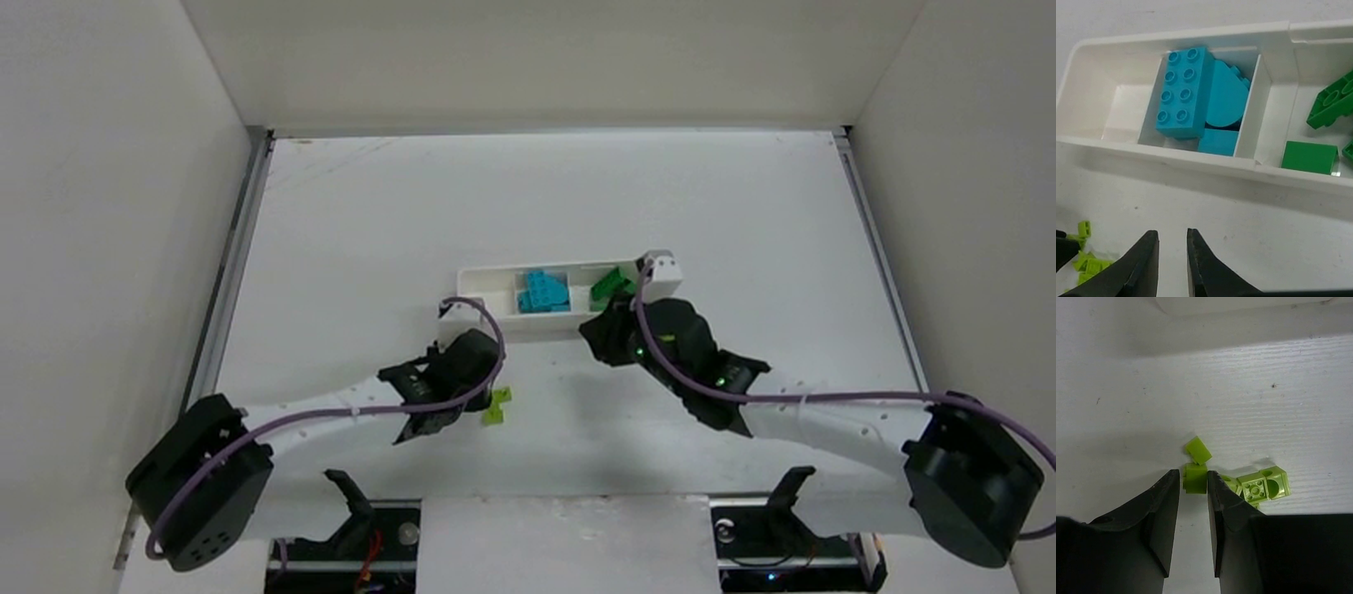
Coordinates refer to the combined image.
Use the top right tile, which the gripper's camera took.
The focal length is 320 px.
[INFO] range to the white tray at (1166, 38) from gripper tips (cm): 17.0
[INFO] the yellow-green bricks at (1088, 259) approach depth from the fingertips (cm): 6.6
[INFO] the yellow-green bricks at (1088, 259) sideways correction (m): left by 0.083
